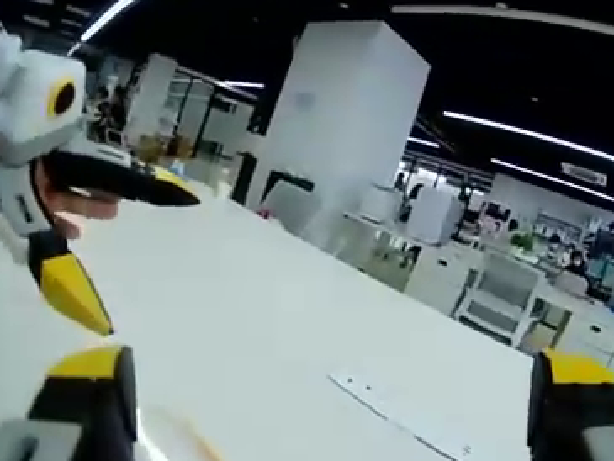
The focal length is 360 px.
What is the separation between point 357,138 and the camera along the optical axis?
3137mm

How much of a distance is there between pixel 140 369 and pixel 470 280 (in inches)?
88.58

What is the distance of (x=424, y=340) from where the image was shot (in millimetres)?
803

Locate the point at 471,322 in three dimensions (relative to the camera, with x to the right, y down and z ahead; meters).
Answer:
(1.080, 0.628, 2.128)

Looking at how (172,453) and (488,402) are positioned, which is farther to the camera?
(488,402)

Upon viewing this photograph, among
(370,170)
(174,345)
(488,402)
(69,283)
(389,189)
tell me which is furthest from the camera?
(370,170)

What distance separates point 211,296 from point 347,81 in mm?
2846

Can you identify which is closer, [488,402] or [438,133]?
[488,402]

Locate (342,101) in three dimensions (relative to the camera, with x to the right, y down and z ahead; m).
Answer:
(0.316, -1.169, 3.075)

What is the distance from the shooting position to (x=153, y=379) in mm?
408

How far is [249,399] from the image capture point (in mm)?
442

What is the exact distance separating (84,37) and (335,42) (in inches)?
209.52

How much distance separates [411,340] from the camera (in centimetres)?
78.7

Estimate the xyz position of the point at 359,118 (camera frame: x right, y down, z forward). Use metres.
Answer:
(0.468, -1.009, 3.077)

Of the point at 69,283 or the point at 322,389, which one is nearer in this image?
the point at 69,283

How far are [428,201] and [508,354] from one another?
1.844m

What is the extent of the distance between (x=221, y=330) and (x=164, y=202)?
368 millimetres

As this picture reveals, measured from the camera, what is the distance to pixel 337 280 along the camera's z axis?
1080 millimetres

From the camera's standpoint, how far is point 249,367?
20.37 inches

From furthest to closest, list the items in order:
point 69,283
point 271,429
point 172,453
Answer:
point 271,429 → point 172,453 → point 69,283

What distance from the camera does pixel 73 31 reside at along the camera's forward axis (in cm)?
507.4

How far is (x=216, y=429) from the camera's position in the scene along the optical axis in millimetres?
364

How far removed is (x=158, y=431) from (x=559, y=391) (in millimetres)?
390
